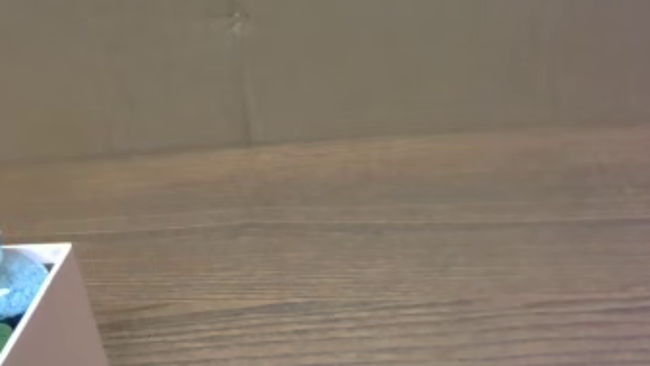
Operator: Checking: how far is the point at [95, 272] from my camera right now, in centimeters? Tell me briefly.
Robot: Roughly 45.4cm from the viewpoint.
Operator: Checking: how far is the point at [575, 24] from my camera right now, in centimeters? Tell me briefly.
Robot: Roughly 57.8cm from the viewpoint.
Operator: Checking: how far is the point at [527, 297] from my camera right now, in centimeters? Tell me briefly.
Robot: Roughly 40.7cm from the viewpoint.
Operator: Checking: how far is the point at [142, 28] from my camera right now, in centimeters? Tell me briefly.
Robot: Roughly 57.7cm from the viewpoint.
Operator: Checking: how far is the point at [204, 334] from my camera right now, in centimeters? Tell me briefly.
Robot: Roughly 38.7cm from the viewpoint.
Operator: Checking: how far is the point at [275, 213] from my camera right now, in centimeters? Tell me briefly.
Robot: Roughly 51.3cm from the viewpoint.
